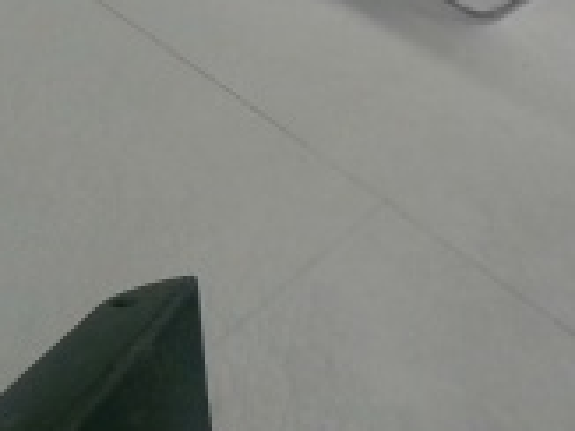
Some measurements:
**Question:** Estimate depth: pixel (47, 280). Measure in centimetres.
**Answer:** 18.5 centimetres

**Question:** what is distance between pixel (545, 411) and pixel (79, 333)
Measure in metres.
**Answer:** 0.095 metres

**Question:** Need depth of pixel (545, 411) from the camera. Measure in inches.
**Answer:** 5.6 inches

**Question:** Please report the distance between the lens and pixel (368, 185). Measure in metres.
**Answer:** 0.188 metres

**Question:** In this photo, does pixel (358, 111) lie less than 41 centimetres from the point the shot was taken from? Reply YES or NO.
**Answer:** YES

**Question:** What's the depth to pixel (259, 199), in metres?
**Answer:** 0.191 metres

